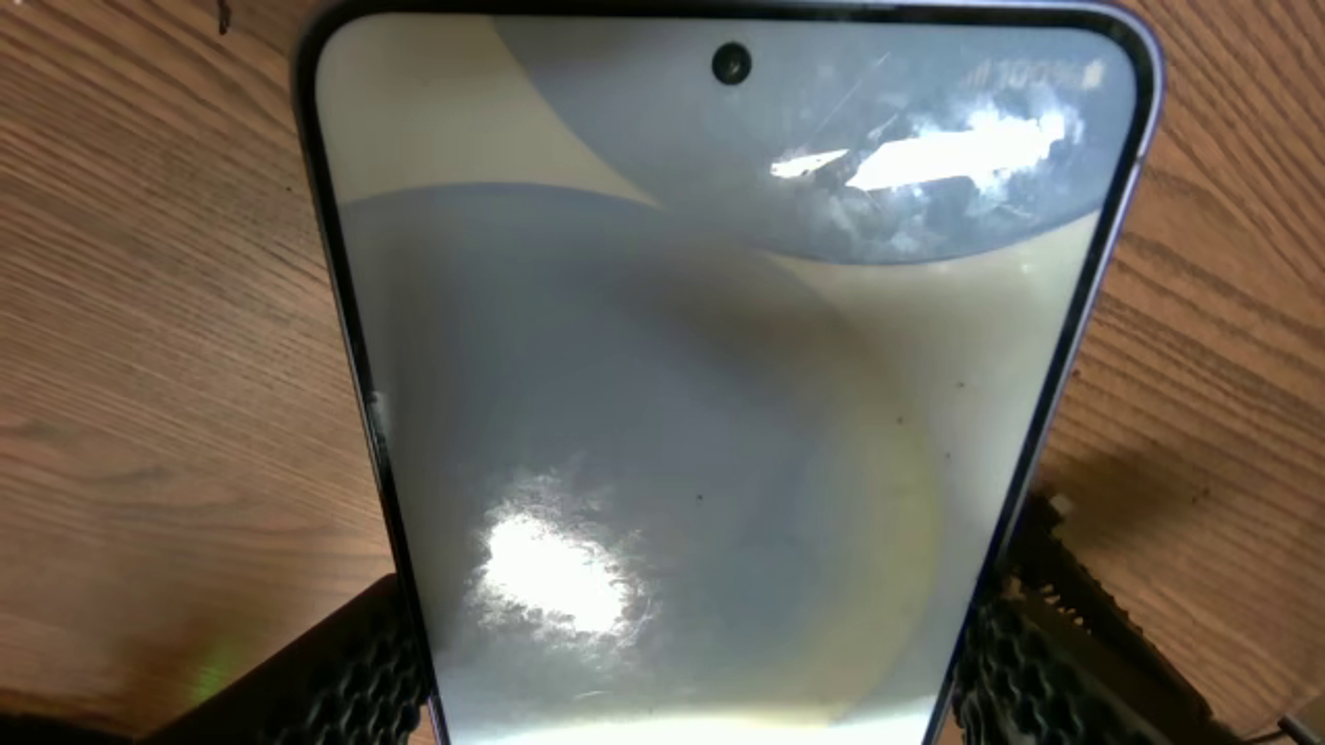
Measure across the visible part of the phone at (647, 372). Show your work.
Physical size ≈ 7.6 cm
Opposite edges: (355, 372), (1069, 372)
Size in the image = 1069 - 355 = 714 px
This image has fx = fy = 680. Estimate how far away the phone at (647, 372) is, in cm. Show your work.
Distance from the camera = focal length * physical size / size in the image = 680 * 7.6 / 714 = 7.2 cm
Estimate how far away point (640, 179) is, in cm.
6.1
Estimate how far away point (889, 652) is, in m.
0.091
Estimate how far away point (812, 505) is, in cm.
8.0
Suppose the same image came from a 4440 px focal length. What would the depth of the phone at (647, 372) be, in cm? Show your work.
Distance from the camera = focal length * physical size / size in the image = 4440 * 7.6 / 714 = 47.3 cm
